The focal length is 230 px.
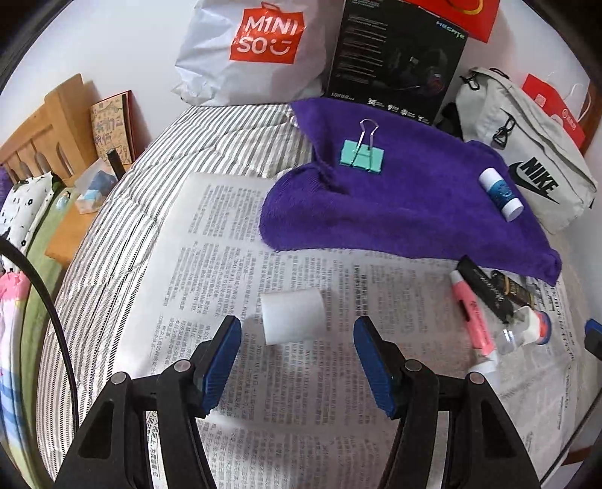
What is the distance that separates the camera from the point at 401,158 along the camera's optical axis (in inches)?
9.51

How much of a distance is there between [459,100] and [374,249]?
1.397 ft

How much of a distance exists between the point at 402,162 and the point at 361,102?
18.3cm

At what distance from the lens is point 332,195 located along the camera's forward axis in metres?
0.142

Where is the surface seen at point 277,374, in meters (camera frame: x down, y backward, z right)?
(0.063, -0.117, -0.011)

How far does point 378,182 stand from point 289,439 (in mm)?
220

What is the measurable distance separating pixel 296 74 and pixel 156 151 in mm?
219

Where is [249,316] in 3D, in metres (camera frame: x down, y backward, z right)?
(0.033, -0.134, -0.028)

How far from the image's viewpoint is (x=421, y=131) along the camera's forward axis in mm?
255

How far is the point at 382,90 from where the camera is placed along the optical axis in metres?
0.294

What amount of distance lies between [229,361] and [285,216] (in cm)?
9.5

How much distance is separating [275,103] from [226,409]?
387mm

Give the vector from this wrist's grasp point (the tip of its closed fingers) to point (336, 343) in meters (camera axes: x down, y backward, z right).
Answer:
(0.014, 0.000, 0.023)

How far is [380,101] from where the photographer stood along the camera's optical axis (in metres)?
0.314

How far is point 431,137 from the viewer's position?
0.847ft

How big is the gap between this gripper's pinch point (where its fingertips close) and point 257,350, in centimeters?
2.8

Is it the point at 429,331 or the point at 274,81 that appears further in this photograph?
the point at 274,81

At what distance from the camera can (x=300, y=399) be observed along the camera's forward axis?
11.1cm

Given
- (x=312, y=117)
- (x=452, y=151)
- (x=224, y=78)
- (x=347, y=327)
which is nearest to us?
(x=347, y=327)

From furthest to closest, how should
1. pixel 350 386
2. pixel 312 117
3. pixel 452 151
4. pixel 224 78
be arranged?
pixel 452 151
pixel 224 78
pixel 312 117
pixel 350 386

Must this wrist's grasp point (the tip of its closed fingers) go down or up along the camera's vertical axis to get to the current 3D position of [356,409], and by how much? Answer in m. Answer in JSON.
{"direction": "down", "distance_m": 0.048}

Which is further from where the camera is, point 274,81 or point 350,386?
point 274,81

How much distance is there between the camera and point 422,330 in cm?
13.9

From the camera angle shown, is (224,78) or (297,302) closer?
(297,302)

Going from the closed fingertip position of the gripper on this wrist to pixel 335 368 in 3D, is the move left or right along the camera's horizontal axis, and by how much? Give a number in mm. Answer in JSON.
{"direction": "right", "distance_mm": 22}

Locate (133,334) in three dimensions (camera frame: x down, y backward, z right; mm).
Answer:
(47, -116, -105)

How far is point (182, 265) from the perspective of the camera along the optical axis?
5.73 inches
